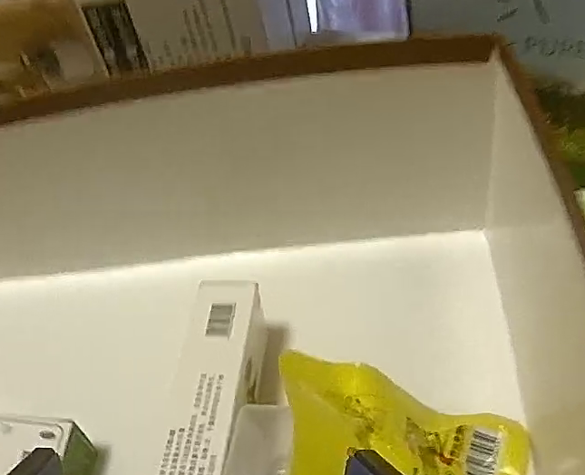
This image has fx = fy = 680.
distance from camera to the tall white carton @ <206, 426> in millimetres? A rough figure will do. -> 238 millimeters
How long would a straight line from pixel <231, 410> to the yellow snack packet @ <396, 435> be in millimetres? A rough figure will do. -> 61 millimeters
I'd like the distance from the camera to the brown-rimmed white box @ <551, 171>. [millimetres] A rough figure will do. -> 211 millimeters
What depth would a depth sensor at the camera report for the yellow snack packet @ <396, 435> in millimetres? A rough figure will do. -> 238 millimeters
